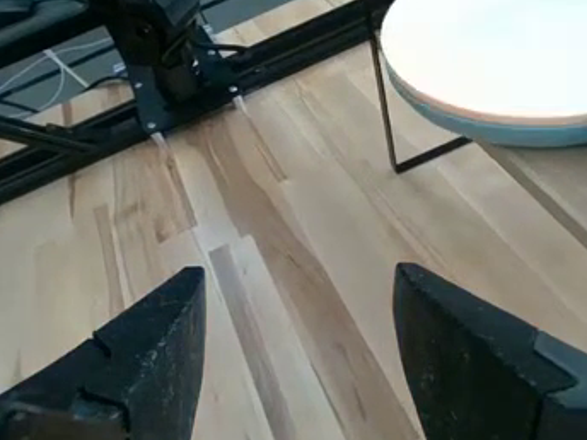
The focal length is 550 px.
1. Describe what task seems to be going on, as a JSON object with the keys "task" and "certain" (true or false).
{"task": "possibly moving toward or away from a round dish on a stand; the open gripper holds nothing", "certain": false}
2. Which direction, left or right, aligns the end effector with the light blue-teal plate at [512, 135]? Use a full sentence.
Relative to the end effector, the light blue-teal plate at [512, 135] falls on the right.
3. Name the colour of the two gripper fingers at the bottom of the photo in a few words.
Black
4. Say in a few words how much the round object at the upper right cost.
Can't tell from the photo
5. If the end effector travels 13 inches straight along where it's pointed, does it stop short of the light blue-teal plate at [512, 135]?
No.
